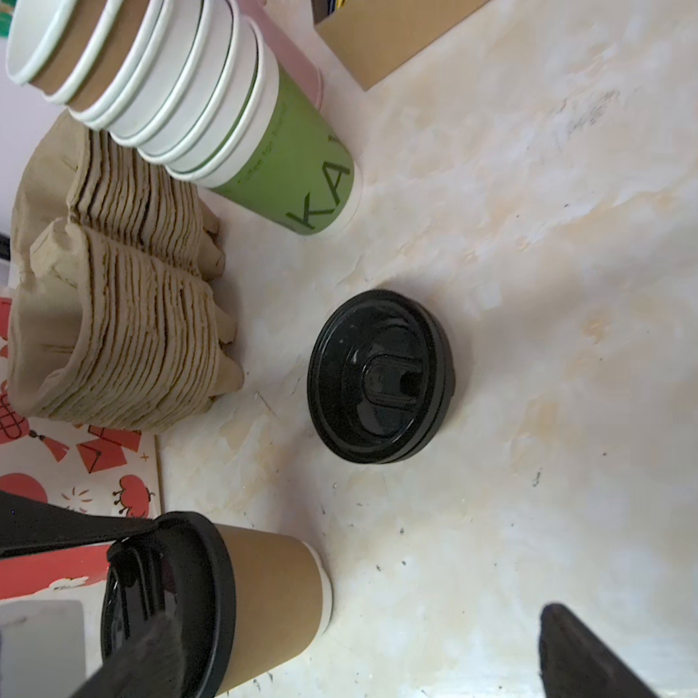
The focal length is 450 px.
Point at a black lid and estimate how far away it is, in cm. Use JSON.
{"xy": [382, 368], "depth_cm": 26.1}
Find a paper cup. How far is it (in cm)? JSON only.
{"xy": [192, 153], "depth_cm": 23.2}
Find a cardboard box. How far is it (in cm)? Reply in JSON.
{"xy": [373, 34], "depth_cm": 29.3}
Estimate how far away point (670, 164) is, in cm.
20.8
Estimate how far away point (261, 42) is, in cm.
22.9
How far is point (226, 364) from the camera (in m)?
0.337
